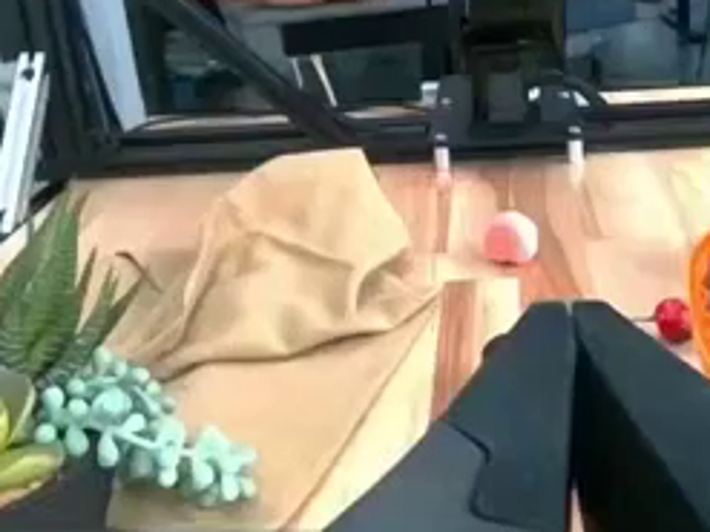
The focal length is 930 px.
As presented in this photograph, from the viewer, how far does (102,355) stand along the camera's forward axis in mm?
372

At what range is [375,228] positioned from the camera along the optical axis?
573 mm

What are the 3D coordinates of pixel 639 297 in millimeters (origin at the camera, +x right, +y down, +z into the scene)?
(159, 18, 508)

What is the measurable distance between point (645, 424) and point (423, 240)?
1.787 ft

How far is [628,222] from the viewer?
604mm

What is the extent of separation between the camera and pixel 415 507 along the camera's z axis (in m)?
0.06

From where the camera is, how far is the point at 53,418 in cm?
34.4

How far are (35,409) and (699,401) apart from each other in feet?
1.00

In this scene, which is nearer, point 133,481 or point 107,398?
point 107,398

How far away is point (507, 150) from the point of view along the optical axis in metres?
0.74

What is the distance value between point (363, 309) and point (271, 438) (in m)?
0.10

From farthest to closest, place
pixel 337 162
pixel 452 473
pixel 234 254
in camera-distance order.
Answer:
1. pixel 337 162
2. pixel 234 254
3. pixel 452 473

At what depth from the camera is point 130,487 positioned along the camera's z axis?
16.09 inches

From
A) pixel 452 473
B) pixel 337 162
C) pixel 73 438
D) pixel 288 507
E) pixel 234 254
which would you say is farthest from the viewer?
pixel 337 162

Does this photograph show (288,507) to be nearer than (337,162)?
Yes

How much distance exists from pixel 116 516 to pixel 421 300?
0.20m

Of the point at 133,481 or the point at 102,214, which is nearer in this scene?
the point at 133,481

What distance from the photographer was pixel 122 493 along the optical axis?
406mm

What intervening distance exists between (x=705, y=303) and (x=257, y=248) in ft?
0.98

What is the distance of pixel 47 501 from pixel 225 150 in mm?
494

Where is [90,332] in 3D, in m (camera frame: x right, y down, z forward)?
(-0.097, 0.024, 0.369)

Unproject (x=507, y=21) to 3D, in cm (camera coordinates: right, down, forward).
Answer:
(12.0, -19.3, 71.5)

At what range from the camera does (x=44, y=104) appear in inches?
30.23
